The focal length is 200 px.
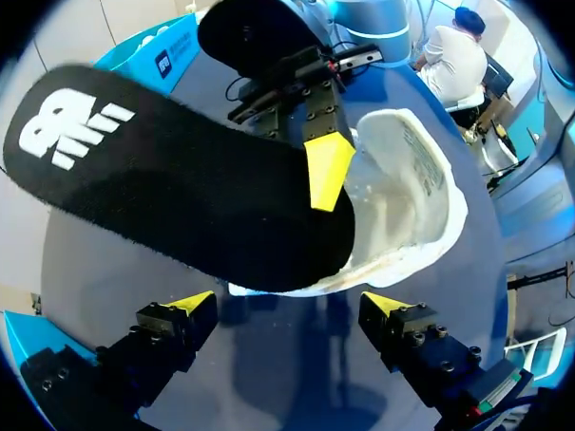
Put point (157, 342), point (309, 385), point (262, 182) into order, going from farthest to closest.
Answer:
point (309, 385) → point (262, 182) → point (157, 342)

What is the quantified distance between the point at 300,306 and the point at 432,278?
171 millimetres

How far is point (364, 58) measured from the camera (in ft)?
0.300

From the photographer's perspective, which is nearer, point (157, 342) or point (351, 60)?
point (157, 342)

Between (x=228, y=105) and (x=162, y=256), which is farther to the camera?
(x=228, y=105)

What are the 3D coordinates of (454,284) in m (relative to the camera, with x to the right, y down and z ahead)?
(0.229, 0.093, 0.192)

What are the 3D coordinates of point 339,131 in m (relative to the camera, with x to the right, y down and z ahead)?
(0.026, -0.042, 0.092)

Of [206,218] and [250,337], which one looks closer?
[206,218]

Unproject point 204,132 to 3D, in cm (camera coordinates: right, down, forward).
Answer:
(-2.9, -2.9, 6.2)

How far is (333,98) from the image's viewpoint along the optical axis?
9.5 centimetres

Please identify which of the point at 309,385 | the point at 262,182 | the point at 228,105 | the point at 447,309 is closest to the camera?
the point at 262,182

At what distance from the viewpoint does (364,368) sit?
159 millimetres

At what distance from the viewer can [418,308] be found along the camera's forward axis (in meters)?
0.062

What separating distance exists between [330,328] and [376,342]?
125 millimetres

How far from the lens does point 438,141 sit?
0.284 meters

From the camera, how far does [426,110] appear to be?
319 millimetres

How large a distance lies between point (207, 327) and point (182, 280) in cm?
12.1

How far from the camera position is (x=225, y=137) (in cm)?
6.9

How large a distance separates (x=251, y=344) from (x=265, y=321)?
1.17 inches

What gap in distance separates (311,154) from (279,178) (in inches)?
0.90

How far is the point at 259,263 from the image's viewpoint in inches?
3.14

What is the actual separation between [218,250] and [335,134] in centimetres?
7.5

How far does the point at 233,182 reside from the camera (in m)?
0.071
